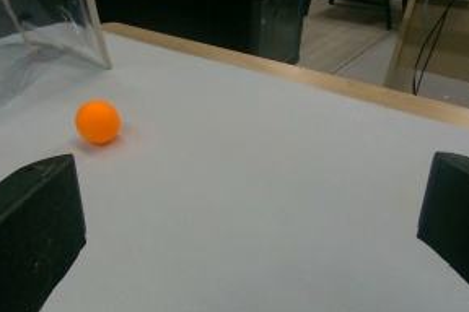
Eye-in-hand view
- Please work out how wide the ball is. Reply in plain English.
- roughly 3.9 cm
- The ball is how far from the camera? Reply in plain English.
- Roughly 32.0 cm.
